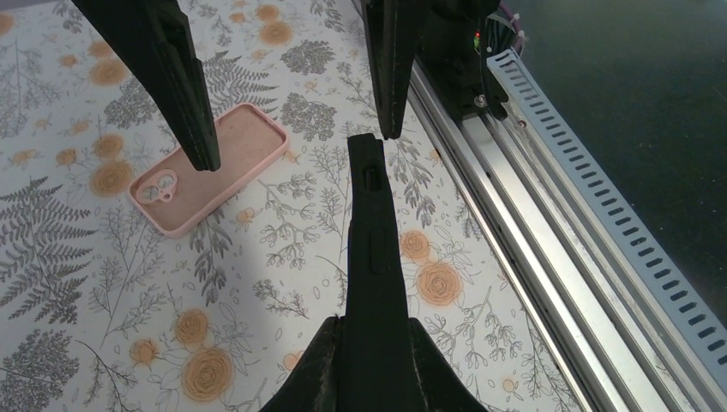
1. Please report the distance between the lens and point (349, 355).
Seen from the camera, point (349, 355) lies at a depth of 77 mm.
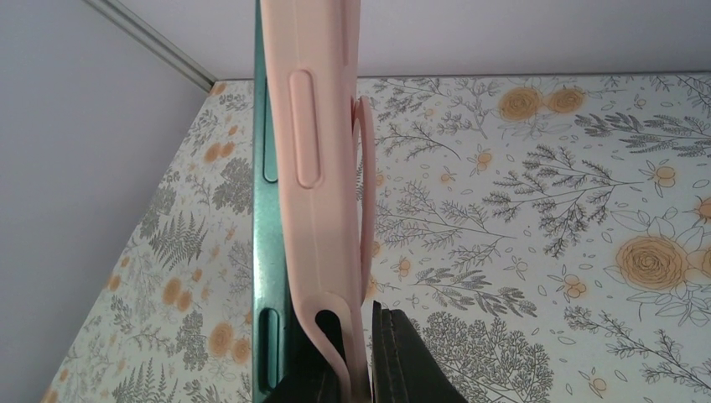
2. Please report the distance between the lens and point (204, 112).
Seen from the camera, point (204, 112) lies at a depth of 702 mm.
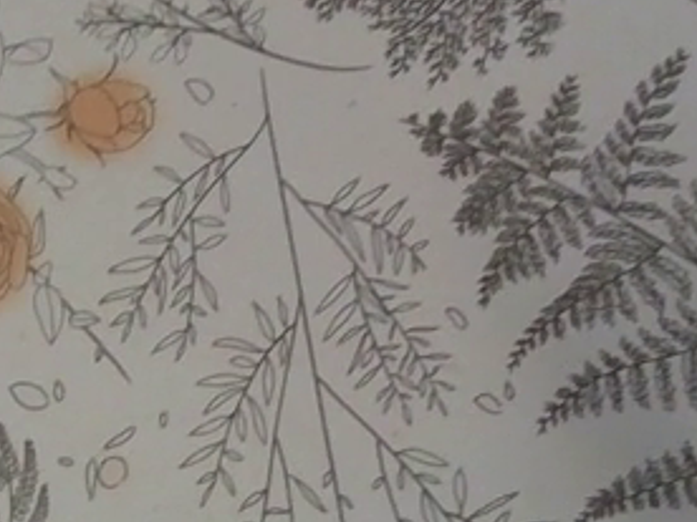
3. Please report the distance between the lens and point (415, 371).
Seen from the camera, point (415, 371) lies at a depth of 204 mm.
